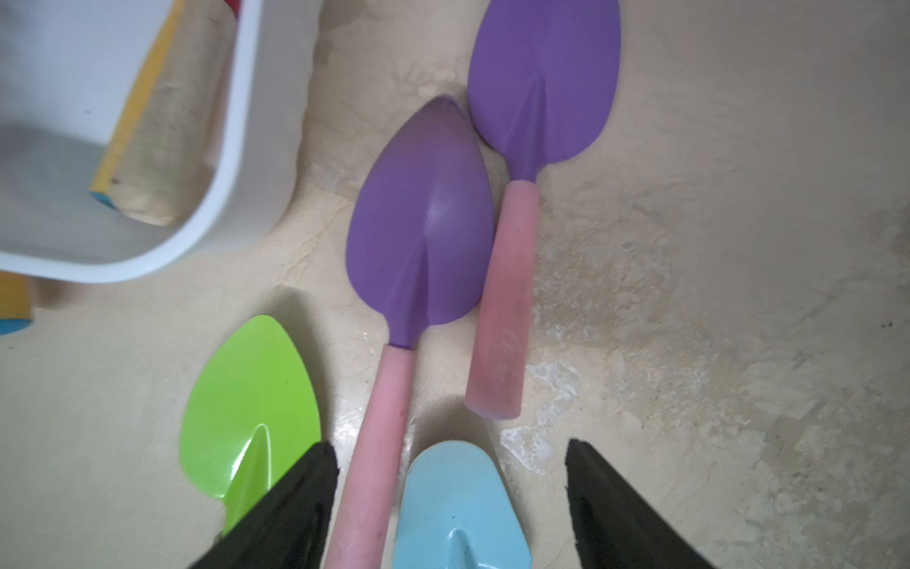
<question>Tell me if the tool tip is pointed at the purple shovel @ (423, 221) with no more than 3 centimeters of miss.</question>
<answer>no</answer>
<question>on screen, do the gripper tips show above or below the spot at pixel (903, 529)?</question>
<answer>above</answer>
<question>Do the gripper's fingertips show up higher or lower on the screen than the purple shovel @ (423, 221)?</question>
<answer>lower</answer>
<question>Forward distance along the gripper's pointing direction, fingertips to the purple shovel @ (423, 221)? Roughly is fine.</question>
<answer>10 centimeters</answer>
